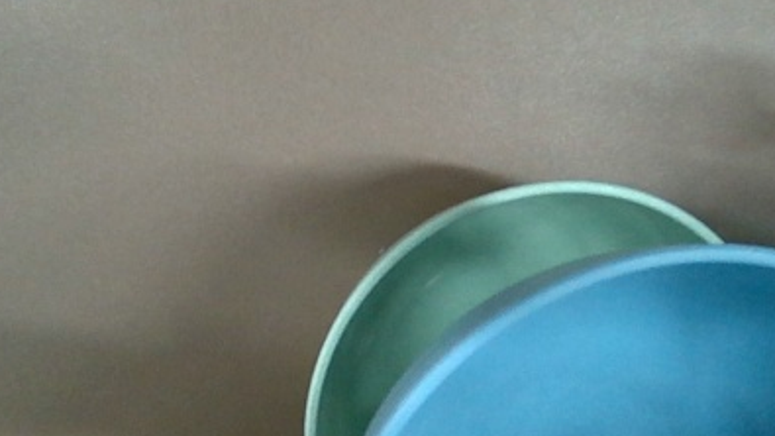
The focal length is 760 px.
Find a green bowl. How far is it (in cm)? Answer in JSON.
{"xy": [501, 238], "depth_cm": 22.7}
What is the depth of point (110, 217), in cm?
22.9
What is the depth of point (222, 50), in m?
0.221
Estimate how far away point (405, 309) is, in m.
0.233
